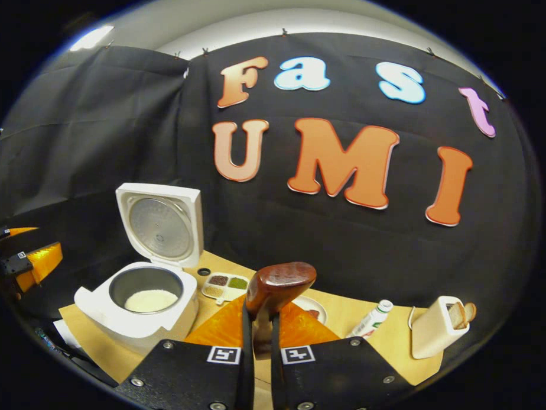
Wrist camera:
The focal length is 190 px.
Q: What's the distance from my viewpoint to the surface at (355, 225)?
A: 62.9 cm
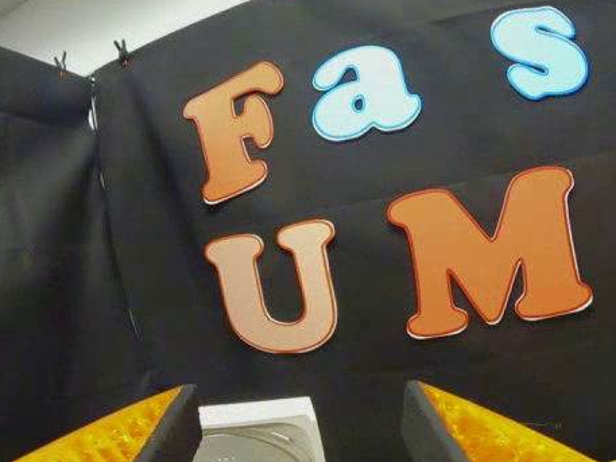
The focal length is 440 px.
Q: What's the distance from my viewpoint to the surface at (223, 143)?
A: 99.1 cm
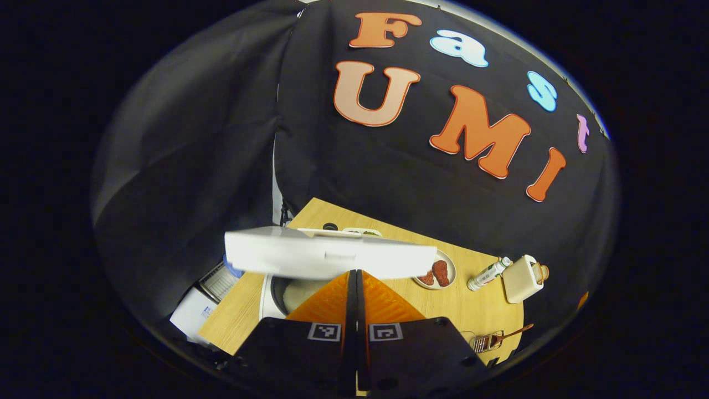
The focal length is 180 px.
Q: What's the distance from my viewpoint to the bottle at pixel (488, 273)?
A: 42.7 cm
